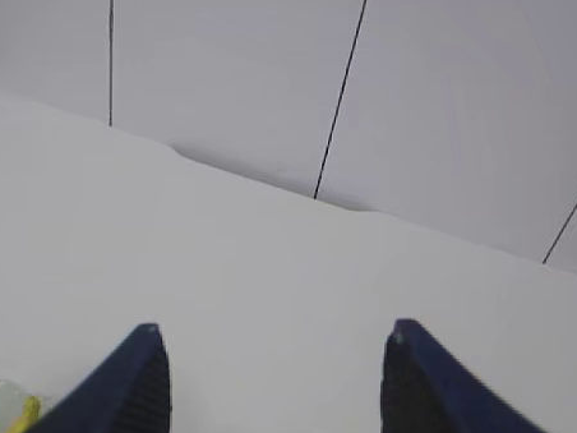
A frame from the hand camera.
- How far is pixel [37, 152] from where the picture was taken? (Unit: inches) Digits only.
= 42.3
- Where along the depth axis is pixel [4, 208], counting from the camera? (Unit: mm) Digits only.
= 949
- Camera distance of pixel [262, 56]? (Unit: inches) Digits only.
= 38.7
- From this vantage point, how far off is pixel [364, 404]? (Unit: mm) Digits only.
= 775
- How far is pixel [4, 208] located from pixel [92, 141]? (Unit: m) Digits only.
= 0.232
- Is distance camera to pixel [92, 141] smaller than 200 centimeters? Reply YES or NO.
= YES
